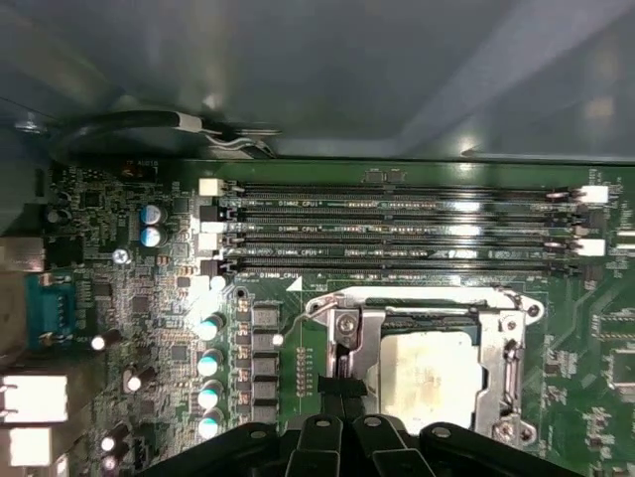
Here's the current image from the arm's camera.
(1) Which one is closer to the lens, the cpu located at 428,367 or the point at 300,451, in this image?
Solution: That would be the point at 300,451.
